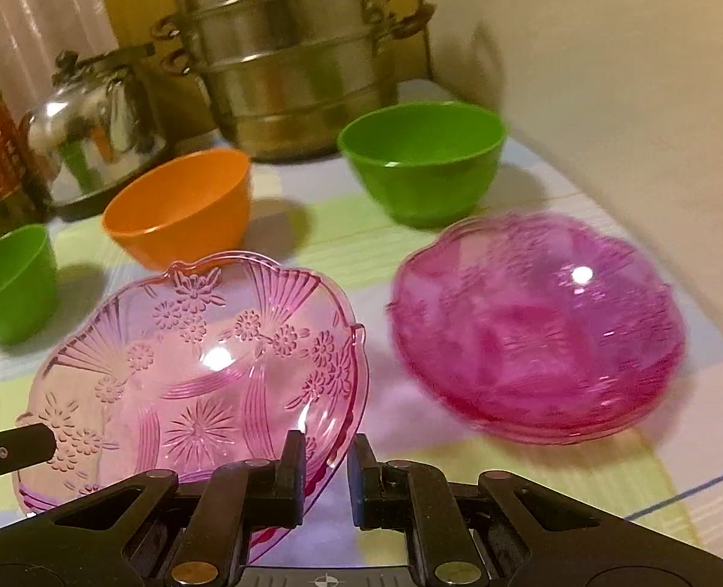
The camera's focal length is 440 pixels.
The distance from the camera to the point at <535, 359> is 10.6 in.
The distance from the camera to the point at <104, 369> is 7.6 in.
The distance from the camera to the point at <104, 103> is 19.6 in.
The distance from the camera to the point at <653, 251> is 13.3 in.
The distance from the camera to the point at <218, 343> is 8.2 in.
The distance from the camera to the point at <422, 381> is 9.0 in.
